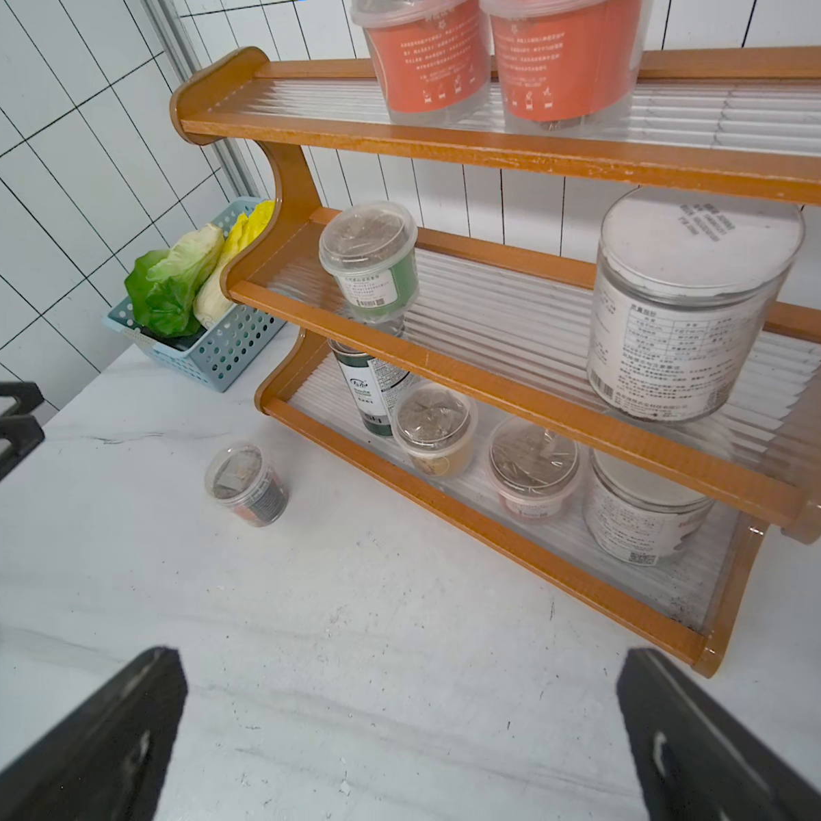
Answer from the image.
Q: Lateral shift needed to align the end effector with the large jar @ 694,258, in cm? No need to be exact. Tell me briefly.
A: Something like 13 cm right.
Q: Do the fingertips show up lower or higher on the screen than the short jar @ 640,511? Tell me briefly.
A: In the camera image, the fingertips appear lower than the short jar @ 640,511.
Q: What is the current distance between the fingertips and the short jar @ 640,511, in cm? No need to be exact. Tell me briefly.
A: That's about 27 cm.
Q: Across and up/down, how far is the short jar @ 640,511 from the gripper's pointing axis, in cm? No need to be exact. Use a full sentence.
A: It's 16 cm right and 11 cm down in the gripper's frame.
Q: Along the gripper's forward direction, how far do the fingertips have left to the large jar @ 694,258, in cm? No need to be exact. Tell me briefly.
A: 16 cm ahead.
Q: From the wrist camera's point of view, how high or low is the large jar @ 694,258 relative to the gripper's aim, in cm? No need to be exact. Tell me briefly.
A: Approximately 5 cm up.
